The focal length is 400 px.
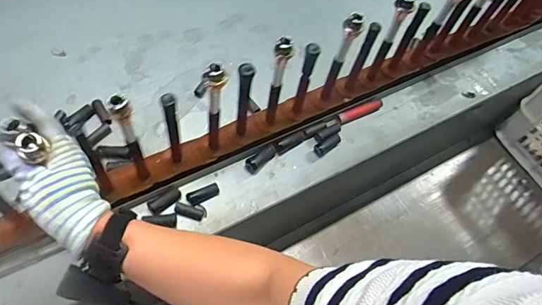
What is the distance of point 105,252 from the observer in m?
0.387

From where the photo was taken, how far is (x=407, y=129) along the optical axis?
0.731 metres

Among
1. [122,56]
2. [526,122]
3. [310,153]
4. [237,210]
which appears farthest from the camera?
[526,122]

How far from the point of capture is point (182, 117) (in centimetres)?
67.6

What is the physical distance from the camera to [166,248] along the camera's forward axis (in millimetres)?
396

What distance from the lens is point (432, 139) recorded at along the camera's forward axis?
90.3 centimetres

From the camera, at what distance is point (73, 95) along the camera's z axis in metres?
0.675

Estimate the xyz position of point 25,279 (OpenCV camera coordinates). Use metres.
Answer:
(-0.314, 0.162, 0.506)

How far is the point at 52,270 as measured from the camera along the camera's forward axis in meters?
0.507

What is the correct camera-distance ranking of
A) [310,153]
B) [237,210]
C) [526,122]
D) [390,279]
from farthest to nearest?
[526,122] > [310,153] > [237,210] > [390,279]

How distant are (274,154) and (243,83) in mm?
157

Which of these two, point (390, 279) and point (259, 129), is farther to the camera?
point (259, 129)

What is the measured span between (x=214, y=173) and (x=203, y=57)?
24.3 cm

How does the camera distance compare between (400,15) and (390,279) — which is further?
(400,15)

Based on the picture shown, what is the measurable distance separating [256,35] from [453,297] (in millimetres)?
666

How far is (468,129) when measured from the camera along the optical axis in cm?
96.7

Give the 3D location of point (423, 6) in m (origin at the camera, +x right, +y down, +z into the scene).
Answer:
(0.246, -0.237, 0.651)

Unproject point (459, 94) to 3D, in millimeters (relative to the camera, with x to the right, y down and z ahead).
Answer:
(370, -114, 792)

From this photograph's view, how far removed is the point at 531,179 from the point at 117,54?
37.31 inches

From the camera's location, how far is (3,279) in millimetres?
504

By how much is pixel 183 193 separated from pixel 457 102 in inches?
21.69

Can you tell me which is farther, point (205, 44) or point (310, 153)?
point (205, 44)

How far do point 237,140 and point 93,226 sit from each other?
0.283m
